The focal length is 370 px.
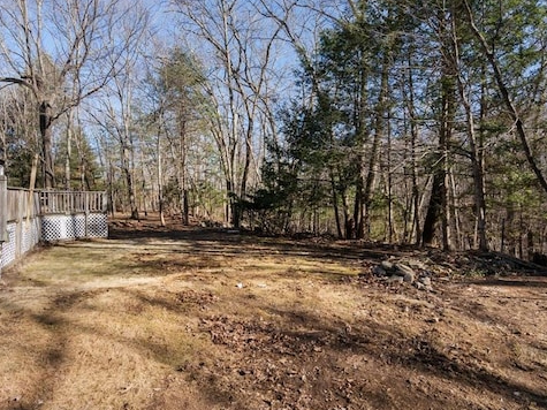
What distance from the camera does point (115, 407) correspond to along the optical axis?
2.99m

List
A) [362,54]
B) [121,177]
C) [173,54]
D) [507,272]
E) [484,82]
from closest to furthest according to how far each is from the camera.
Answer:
[507,272] < [484,82] < [362,54] < [173,54] < [121,177]

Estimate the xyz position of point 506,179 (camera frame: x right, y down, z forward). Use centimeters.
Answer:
(688, -77, 1132)

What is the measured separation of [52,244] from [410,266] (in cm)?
991

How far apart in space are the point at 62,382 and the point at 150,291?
2.53 meters

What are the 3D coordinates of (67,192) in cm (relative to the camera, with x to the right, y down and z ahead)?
(-678, -40, 1190)

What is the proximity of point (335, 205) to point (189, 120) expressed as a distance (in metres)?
11.7

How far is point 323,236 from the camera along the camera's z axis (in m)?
14.5

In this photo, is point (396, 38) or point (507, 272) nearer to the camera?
point (507, 272)

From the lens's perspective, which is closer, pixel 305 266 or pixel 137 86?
pixel 305 266

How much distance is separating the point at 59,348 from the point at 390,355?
3.48 meters

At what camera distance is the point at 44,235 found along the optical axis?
438 inches

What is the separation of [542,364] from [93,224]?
12.7 metres

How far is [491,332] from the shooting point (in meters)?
4.53

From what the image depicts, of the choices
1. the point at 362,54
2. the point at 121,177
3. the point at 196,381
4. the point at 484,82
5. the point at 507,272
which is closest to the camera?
the point at 196,381

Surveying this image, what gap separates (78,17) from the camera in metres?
15.1

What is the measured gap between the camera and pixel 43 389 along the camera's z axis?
10.3 feet

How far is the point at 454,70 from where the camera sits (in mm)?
9085

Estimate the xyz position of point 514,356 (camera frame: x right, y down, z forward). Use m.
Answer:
(2.48, 1.56, 3.96)

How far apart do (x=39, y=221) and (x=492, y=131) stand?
41.6 ft

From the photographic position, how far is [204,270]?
7732mm

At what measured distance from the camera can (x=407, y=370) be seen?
12.1 feet

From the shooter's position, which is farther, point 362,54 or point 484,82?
point 362,54
